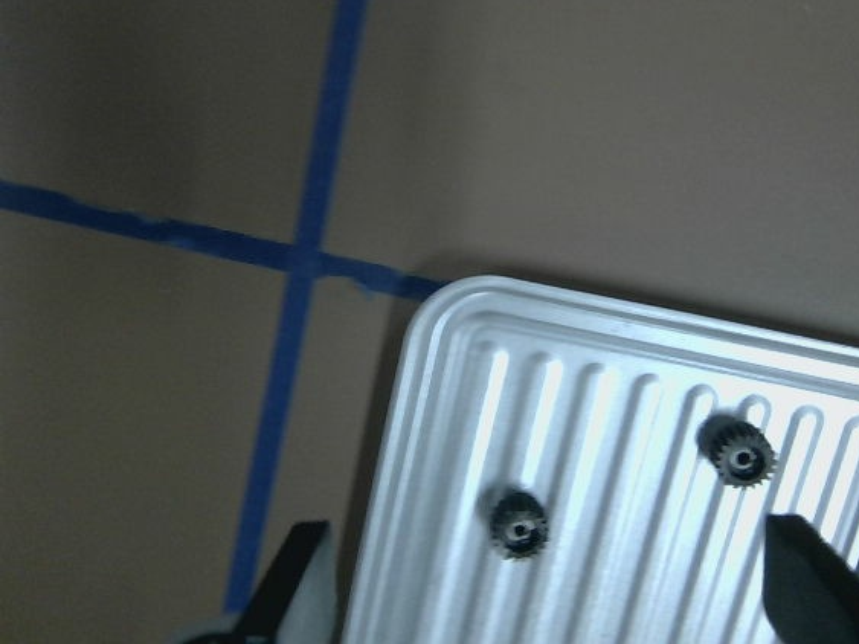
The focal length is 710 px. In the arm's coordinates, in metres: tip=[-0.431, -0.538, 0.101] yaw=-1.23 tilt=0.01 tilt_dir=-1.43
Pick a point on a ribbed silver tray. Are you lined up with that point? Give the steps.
Ribbed silver tray: pixel (626, 370)
Going straight down, the gripper lands at: (521, 409)
Offset right in the image ≈ 0.038 m
Offset up in the image ≈ 0.013 m
Image right, in the arm's axes = (cos(yaw), sin(yaw)) = (cos(-1.23), sin(-1.23)) = (0.334, -0.942)
Image up, in the arm's axes = (-sin(yaw), cos(yaw)) = (0.942, 0.334)
Move = offset right * image right + offset up * image up = 0.038 * (0.334, -0.942) + 0.013 * (0.942, 0.334) = (0.025, -0.031) m
Goal = tip + move = (-0.431, -0.538) + (0.025, -0.031) = (-0.406, -0.569) m
Distance to move = sqrt(0.025^2 + (-0.031)^2) = 0.040 m
Lined up (within 0.02 m)? 0.040 >= 0.02, so no
